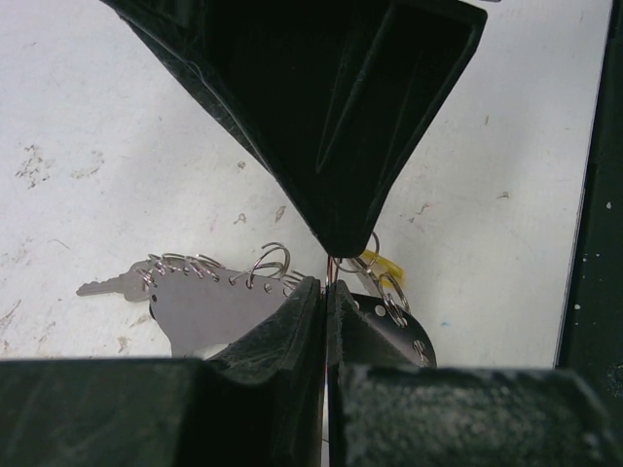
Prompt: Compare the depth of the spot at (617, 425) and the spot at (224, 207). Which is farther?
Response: the spot at (224, 207)

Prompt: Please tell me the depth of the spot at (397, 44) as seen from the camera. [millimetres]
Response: 99 mm

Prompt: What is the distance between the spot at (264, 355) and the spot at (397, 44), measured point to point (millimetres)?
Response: 76 mm

